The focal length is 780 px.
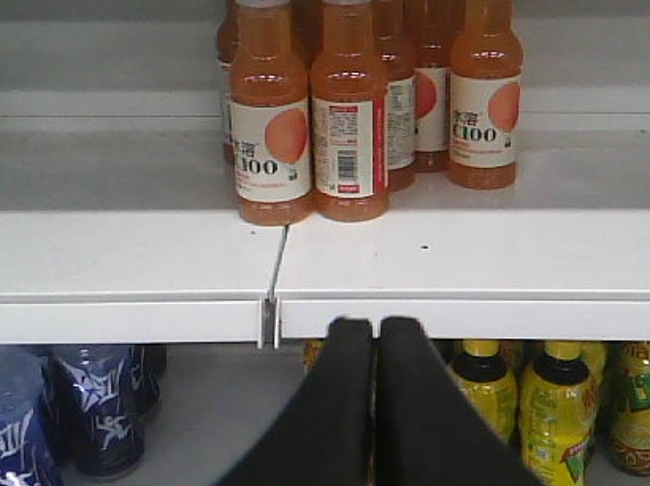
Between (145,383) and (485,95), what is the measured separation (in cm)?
46.7

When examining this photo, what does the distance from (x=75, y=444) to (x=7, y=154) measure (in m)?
0.295

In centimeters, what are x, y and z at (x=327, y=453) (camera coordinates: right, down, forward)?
(0.0, 2.1, 8.1)

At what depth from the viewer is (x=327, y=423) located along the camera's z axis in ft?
0.286

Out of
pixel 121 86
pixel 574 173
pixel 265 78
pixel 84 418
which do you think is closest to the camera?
pixel 265 78

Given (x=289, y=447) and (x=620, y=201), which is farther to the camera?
(x=620, y=201)

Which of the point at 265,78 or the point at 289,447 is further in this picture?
the point at 265,78

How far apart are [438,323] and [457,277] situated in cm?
3.8

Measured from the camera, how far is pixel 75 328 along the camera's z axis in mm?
569

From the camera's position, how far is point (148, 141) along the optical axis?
2.735ft

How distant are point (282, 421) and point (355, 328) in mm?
28

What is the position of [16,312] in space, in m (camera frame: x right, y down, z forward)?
(-0.212, 0.047, 0.565)

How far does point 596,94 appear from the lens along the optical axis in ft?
2.680

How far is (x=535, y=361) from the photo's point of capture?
2.210 ft

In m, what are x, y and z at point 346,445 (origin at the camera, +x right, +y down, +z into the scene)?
(0.002, 0.021, 0.083)

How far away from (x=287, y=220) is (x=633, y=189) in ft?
1.029

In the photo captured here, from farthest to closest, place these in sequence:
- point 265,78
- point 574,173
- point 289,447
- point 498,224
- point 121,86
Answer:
point 121,86
point 574,173
point 498,224
point 265,78
point 289,447

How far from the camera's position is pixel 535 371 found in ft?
2.200

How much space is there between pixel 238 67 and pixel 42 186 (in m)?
0.246

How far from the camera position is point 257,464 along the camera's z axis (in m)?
0.080

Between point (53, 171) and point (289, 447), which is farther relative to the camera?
point (53, 171)

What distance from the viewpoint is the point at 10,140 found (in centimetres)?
84.7

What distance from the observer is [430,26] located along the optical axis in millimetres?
683
